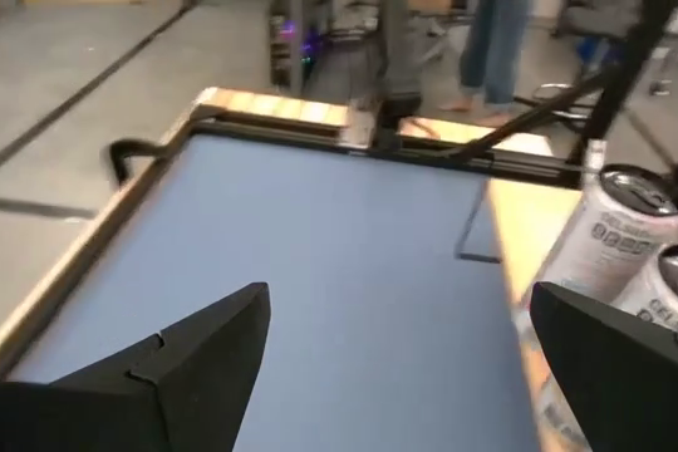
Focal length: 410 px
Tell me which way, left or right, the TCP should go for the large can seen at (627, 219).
Right.
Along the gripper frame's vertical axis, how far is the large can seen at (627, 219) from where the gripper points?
Down 2.3 centimetres.
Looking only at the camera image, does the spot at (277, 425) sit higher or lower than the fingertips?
Lower.
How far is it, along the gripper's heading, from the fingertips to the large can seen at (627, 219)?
Around 14.0 centimetres.
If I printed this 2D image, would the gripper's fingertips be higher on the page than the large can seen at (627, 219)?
No.
